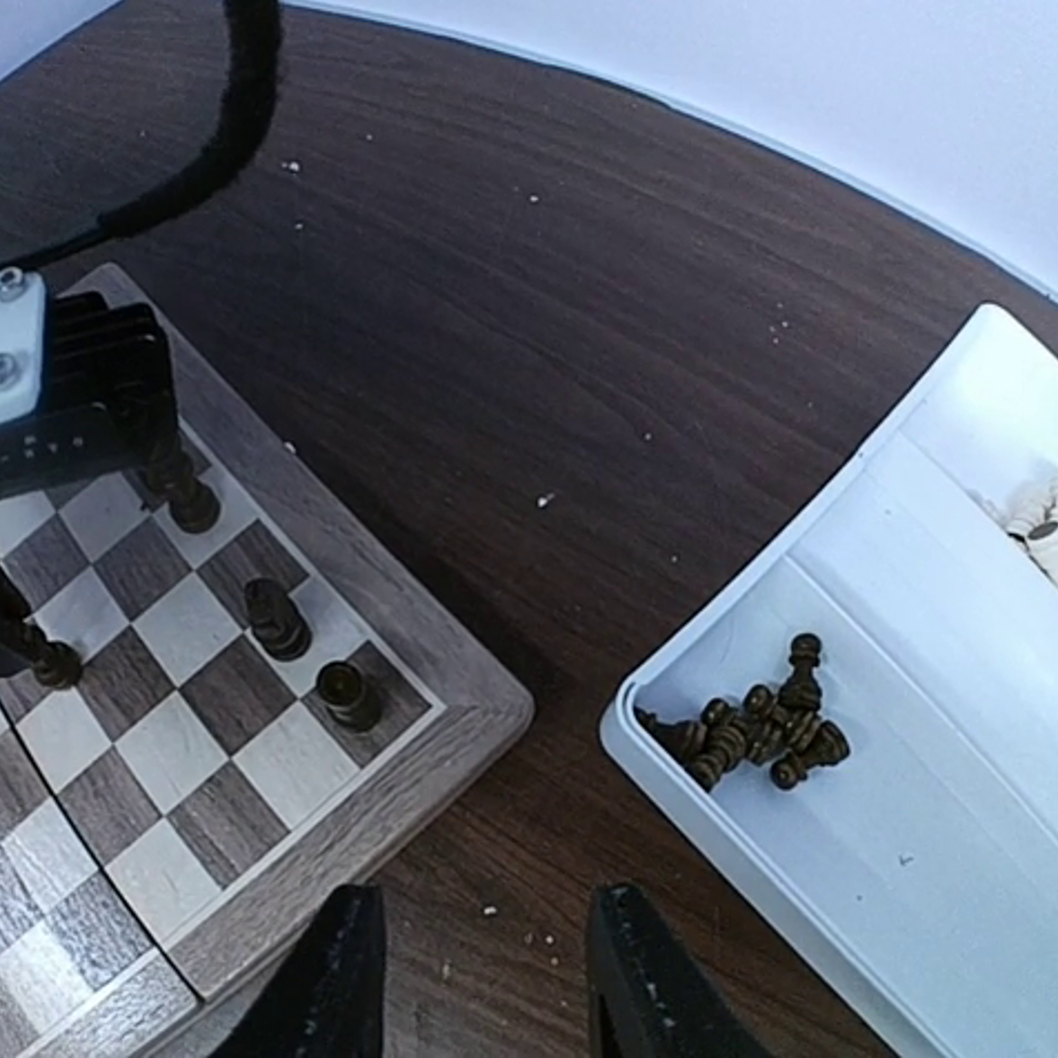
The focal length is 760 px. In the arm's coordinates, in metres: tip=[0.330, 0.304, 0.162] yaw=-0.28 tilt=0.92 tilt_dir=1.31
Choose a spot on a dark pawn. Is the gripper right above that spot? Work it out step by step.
Dark pawn: pixel (276, 623)
Where the gripper would land: (493, 907)
Offset right in the image ≈ -0.061 m
Offset up in the image ≈ 0.079 m
Image right, in the arm's axes = (cos(yaw), sin(yaw)) = (cos(-0.28), sin(-0.28)) = (0.961, -0.276)
Image up, in the arm's axes = (-sin(yaw), cos(yaw)) = (0.276, 0.961)
Move = offset right × image right + offset up × image up = -0.061 × (0.961, -0.276) + 0.079 × (0.276, 0.961) = (-0.037, 0.093) m
New position = tip + move = (0.330, 0.304) + (-0.037, 0.093) = (0.293, 0.397) m
Distance to move = √((-0.037)² + 0.093²) = 0.100 m
Lined up (within 0.02 m)? 0.100 ≥ 0.02, so no
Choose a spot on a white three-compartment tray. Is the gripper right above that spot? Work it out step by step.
White three-compartment tray: pixel (967, 879)
Where the gripper would land: (493, 907)
Offset right in the image ≈ 0.175 m
Offset up in the image ≈ -0.011 m, after correcting for the viewing angle (in raw pixels, the point is above the landing spot)
Image right, in the arm's axes = (cos(yaw), sin(yaw)) = (cos(-0.28), sin(-0.28)) = (0.961, -0.276)
Image up, in the arm's axes = (-sin(yaw), cos(yaw)) = (0.276, 0.961)
Move = offset right × image right + offset up × image up = 0.175 × (0.961, -0.276) + (-0.011) × (0.276, 0.961) = (0.165, -0.059) m
New position = tip + move = (0.330, 0.304) + (0.165, -0.059) = (0.495, 0.245) m
Distance to move = √(0.165² + (-0.059)²) = 0.175 m
Lined up (within 0.02 m)? 0.175 ≥ 0.02, so no
